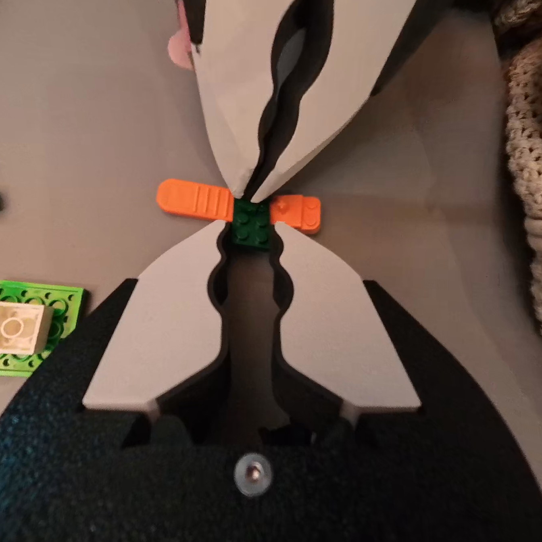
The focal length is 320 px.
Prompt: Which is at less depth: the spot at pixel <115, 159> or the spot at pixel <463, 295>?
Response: spot at pixel <115, 159>

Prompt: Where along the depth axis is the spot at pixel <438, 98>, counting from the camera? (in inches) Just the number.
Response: 7.7

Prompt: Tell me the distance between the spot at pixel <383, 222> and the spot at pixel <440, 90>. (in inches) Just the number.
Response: 3.9

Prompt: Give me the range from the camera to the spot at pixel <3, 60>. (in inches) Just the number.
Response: 5.2

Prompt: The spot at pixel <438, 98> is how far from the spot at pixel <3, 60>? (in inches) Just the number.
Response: 9.0

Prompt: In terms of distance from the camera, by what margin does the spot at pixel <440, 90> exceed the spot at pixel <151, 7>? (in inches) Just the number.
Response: 1.6

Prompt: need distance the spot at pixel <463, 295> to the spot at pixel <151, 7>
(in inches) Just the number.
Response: 8.6

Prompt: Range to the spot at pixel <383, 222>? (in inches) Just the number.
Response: 6.6

